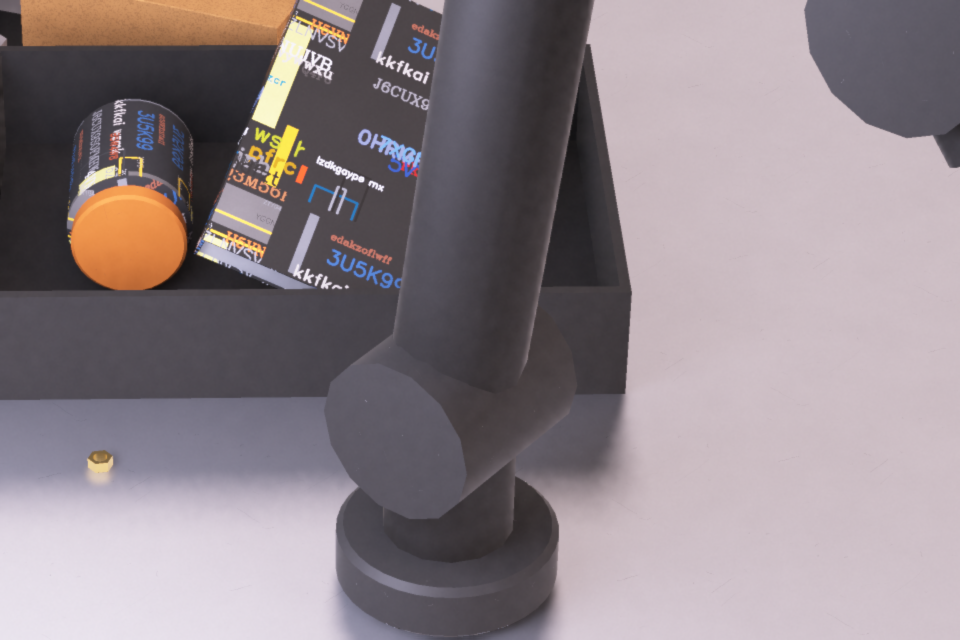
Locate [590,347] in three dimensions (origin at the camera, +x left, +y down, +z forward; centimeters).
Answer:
(-6.7, 1.7, 210.1)

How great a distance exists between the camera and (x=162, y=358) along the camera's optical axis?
6.847 ft

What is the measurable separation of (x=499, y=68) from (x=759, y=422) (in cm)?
45.1

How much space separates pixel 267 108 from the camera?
215.6cm

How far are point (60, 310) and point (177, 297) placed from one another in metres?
0.070

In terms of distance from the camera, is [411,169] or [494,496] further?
[411,169]

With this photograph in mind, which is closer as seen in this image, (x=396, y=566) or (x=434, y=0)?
(x=396, y=566)

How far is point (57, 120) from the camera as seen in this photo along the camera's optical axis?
2329 mm

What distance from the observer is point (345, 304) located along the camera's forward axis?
207.3 centimetres

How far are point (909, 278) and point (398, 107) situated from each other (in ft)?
1.151

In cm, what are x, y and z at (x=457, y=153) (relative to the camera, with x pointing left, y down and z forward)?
(1.1, -8.5, 176.5)

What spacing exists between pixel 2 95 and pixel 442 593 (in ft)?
1.915

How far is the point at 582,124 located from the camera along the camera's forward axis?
2315mm

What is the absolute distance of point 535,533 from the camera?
76.67 inches

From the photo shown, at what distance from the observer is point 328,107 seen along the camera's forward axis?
7.113 feet

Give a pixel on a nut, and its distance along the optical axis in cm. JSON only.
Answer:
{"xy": [100, 461], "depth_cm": 203.8}

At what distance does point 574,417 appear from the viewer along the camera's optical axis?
2100 millimetres
